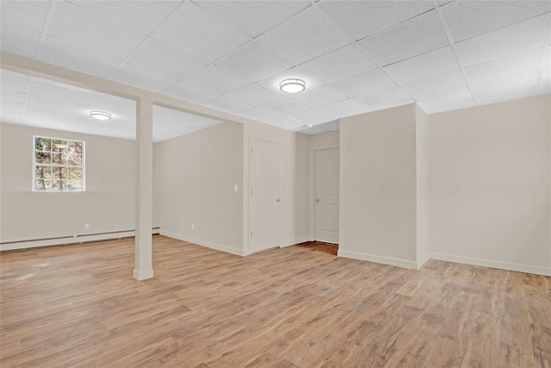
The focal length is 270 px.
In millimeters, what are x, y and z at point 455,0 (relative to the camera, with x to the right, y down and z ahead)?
(1330, -1352, 1974)

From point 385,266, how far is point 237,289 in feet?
8.06

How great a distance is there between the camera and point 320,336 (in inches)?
89.0

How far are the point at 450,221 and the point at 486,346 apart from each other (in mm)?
2923

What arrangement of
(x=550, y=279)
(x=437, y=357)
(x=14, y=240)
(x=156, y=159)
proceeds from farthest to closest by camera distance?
(x=156, y=159) → (x=14, y=240) → (x=550, y=279) → (x=437, y=357)

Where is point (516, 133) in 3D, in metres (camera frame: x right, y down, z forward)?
(3.68, -0.78, 4.09)

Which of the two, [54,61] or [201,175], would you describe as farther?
[201,175]

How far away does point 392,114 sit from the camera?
4477 mm

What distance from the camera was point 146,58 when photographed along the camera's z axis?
285 centimetres

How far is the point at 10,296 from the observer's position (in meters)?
3.07

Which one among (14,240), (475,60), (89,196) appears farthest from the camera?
(89,196)

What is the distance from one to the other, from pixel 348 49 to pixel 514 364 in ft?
9.49

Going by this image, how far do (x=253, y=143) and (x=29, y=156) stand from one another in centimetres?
502

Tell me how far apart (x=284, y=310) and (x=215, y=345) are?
2.78ft

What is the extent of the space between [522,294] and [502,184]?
1770 mm

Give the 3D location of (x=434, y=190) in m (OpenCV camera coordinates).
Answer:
(2.83, 0.11, 4.77)

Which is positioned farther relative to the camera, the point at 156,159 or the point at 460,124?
the point at 156,159

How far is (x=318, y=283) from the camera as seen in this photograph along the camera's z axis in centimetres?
354

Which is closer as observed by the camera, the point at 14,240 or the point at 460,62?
the point at 460,62

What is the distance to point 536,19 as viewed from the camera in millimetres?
2168

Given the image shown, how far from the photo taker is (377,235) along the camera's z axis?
4586 mm

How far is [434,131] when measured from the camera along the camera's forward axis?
4.79m

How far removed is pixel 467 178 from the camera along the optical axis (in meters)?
4.46
